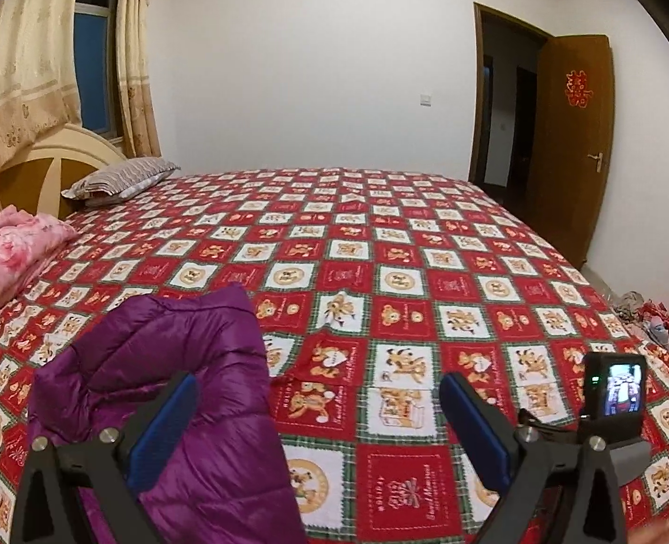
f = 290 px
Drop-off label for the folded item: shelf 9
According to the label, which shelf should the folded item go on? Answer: Shelf 9
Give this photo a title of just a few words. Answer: Grippers over a patchwork bed
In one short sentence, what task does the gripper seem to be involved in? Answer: It seems to be handling or folding a purple quilted garment on a bed.
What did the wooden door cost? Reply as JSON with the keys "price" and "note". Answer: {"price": null, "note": "The photo can't show what the door cost."}
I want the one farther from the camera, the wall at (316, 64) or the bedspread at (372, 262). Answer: the wall
